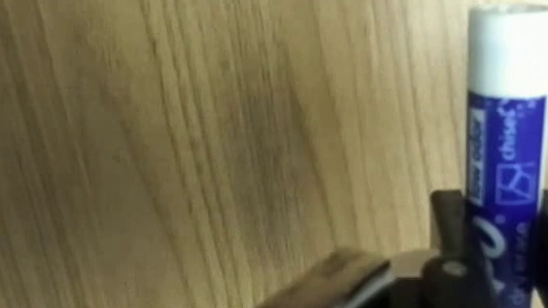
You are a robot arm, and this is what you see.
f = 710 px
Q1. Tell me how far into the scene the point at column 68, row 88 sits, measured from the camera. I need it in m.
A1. 0.279 metres

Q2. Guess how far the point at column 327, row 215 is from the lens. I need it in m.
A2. 0.284 metres

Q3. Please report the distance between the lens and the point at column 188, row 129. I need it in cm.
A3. 27.9 centimetres

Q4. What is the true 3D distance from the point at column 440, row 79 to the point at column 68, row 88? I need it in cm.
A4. 13.9 centimetres

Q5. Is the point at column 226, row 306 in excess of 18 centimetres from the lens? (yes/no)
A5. yes

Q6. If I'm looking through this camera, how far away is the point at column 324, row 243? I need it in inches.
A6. 11.3 inches

